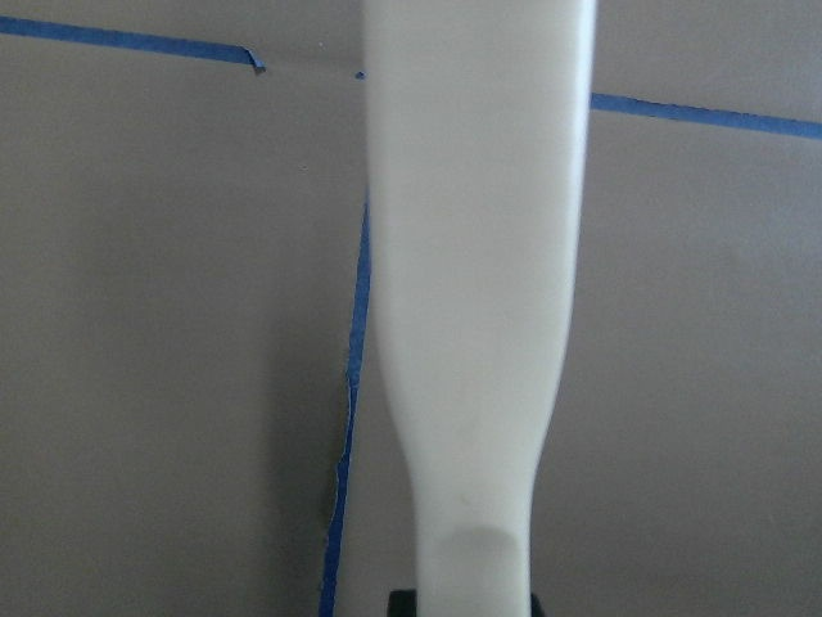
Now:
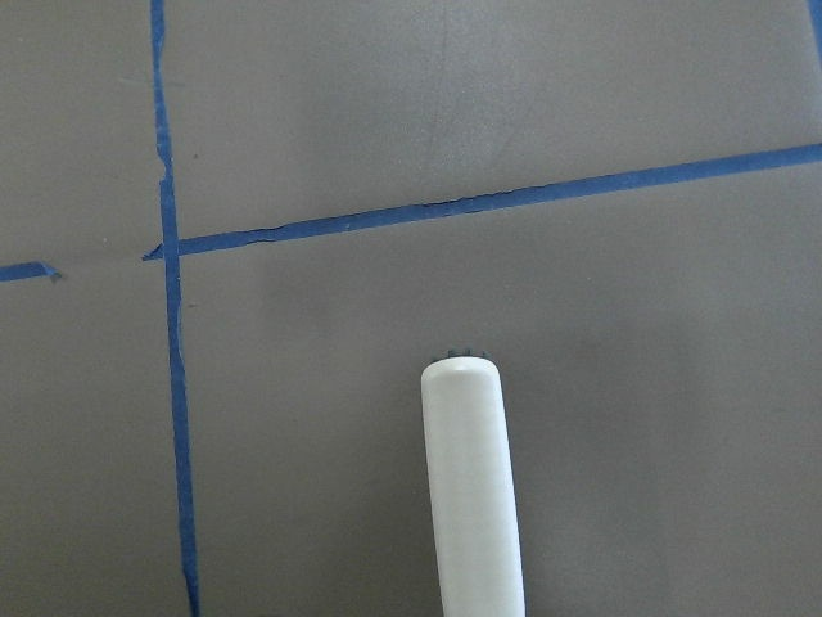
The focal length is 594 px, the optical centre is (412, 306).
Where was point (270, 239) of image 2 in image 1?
hidden
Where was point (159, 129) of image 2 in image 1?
out of view
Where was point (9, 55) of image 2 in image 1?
out of view
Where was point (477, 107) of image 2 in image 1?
[711, 19]
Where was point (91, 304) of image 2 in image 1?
[297, 108]
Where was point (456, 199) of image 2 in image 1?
[668, 103]
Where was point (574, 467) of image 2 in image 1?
[696, 353]
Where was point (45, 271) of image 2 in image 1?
[251, 60]
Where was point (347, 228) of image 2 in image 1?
hidden
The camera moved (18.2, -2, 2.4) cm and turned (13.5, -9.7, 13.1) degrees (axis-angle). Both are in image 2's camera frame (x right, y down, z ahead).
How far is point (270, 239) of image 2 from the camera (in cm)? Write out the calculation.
In image 1: hidden, so can't triangulate
Estimated depth ≈ 36.9 cm
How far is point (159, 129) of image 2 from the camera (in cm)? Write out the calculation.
In image 1: out of view, so can't triangulate
Estimated depth ≈ 38.6 cm
